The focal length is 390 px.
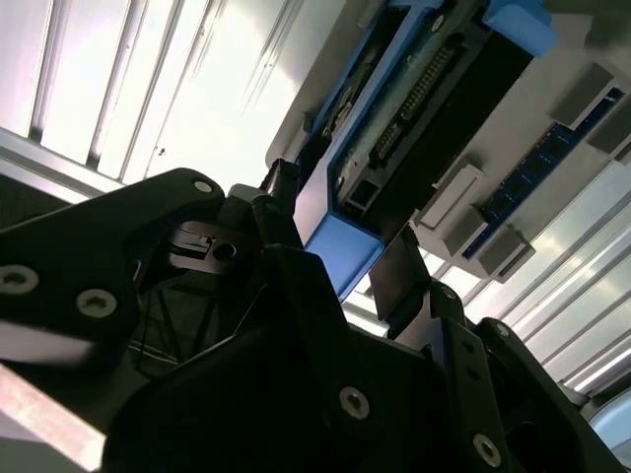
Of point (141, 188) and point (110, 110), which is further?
point (110, 110)

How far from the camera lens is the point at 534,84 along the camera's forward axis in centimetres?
24.2

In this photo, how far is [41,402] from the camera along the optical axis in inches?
2.21

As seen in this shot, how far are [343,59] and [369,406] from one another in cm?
22.3

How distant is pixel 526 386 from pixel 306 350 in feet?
0.212

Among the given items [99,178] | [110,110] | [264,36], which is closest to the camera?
[264,36]

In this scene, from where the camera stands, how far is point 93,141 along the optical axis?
0.271 m

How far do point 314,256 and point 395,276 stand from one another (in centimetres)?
4.8

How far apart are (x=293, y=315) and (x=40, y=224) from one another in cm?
4.9

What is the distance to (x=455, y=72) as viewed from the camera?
0.102m

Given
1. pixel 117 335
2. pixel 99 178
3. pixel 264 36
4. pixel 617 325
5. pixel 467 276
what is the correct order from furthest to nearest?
pixel 617 325 > pixel 467 276 > pixel 99 178 > pixel 264 36 > pixel 117 335

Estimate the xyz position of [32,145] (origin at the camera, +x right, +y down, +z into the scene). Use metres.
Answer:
(-0.196, -0.062, 0.270)

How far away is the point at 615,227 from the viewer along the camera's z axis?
305mm

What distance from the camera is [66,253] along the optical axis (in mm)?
67

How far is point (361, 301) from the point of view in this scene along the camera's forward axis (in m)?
0.346

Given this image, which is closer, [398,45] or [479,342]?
[479,342]

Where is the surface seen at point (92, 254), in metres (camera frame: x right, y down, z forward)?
(-0.039, 0.004, 0.069)

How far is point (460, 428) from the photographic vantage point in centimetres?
6.9

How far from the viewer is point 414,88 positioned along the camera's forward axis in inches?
4.24

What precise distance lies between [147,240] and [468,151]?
23.6 centimetres

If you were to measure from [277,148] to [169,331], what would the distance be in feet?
3.435

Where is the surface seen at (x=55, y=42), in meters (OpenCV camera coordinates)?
(-0.159, -0.119, 0.239)
